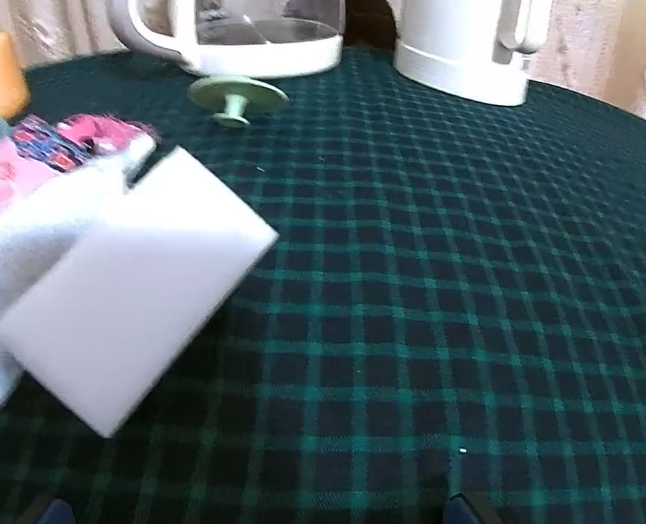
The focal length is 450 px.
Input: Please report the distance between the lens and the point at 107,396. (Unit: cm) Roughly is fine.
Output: 10
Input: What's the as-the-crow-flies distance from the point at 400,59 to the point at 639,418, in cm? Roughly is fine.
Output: 35
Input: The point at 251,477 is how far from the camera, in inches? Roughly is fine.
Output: 4
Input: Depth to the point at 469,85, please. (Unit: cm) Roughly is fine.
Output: 35
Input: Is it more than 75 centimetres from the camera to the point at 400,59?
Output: No
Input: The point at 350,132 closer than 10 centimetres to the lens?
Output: No
